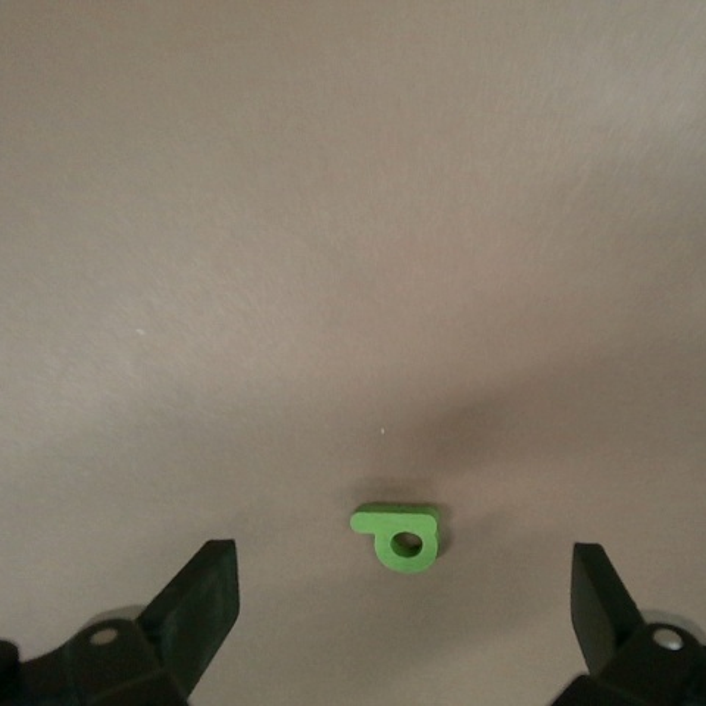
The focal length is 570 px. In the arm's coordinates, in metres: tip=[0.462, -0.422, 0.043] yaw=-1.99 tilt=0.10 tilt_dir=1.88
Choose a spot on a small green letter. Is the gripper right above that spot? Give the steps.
Small green letter: at (400, 536)
Going straight down, the gripper lands at: (420, 511)
Error right in the picture ≈ -0.008 m
Error up in the picture ≈ -0.014 m
Picture right, in the arm's axes = (cos(yaw), sin(yaw)) = (cos(-1.99), sin(-1.99)) = (-0.407, -0.913)
Picture up, in the arm's axes = (-sin(yaw), cos(yaw)) = (0.913, -0.407)
Move = error right × picture right + error up × picture up = -0.008 × (-0.407, -0.913) + (-0.014) × (0.913, -0.407) = (-0.010, 0.013) m
New position = tip + move = (0.462, -0.422) + (-0.010, 0.013) = (0.452, -0.409) m
Length of the move = √((-0.010)² + 0.013²) = 0.016 m
Lined up (within 0.02 m)? 0.016 < 0.02, so yes
